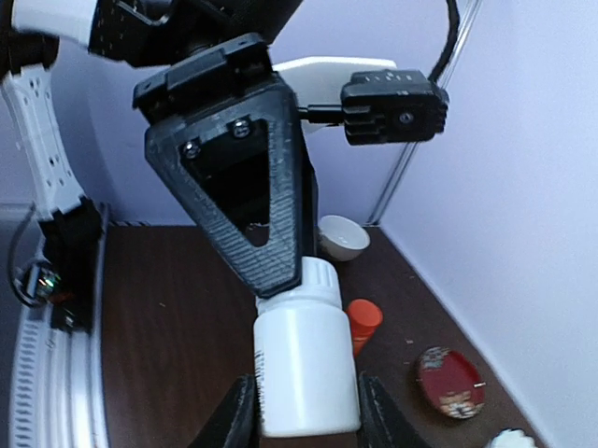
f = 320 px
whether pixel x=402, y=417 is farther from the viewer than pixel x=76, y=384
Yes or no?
No
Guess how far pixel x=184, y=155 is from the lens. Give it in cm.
11.5 centimetres
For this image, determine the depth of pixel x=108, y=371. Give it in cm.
33.4 centimetres
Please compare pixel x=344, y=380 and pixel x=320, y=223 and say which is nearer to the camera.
Pixel x=344, y=380
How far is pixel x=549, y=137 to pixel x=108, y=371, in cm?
86.7 centimetres
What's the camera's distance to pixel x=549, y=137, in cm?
50.0 centimetres
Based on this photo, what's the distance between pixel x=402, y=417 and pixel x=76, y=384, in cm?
42.4 centimetres
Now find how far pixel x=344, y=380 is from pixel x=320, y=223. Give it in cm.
61.1 centimetres
